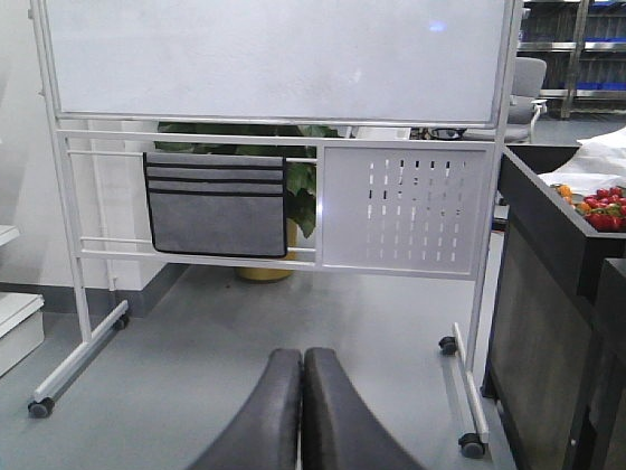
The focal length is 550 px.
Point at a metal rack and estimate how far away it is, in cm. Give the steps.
Location: (405, 206)
Opposite edges: (63, 210), (486, 248)
Size in pixels = √((486 − 63)² + (248 − 210)²) = 425 px
Real size ≈ 120.1 cm
Depth = focal length × real size / size in pixels = 550 × 120.1 / 425 = 155.4 cm
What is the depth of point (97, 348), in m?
1.85
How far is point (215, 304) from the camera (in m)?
2.13
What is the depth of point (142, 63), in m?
1.44
